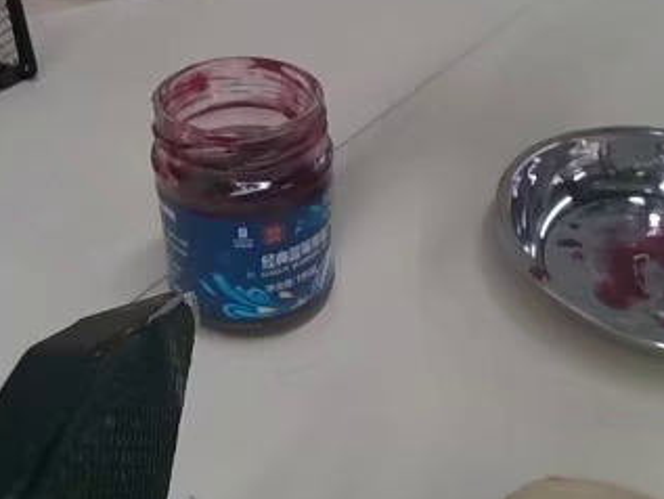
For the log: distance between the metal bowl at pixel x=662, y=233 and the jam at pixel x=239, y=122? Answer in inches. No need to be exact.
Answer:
7 inches
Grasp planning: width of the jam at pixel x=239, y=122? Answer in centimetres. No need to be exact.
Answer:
5 centimetres
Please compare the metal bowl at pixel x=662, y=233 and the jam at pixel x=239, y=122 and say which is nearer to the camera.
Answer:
The jam
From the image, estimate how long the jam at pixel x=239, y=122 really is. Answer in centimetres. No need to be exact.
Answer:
9 centimetres
